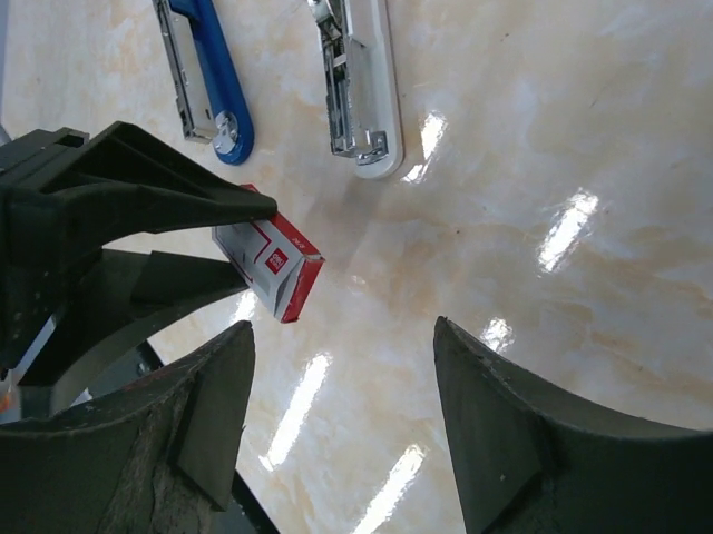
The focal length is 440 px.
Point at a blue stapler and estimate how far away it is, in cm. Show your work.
Location: (212, 105)
Endpoints: (175, 87), (236, 73)
Apparent size = √((236 - 175)² + (87 - 73)²) = 63 px
Real size ≈ 4.1 cm
Distance = focal length × real size / apparent size = 440 × 4.1 / 63 = 28.6 cm
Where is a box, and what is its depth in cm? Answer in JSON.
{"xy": [279, 261], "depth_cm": 20.2}
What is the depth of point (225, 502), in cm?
11.3
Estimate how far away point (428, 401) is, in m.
0.22
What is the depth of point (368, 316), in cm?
24.0
